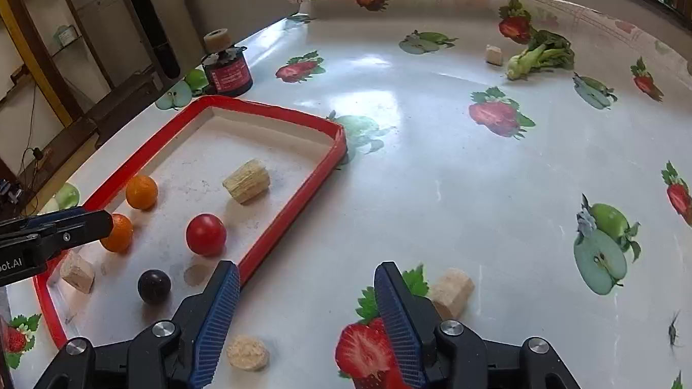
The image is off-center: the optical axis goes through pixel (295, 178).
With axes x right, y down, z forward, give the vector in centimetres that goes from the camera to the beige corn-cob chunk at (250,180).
-4.4, -0.6, 25.3
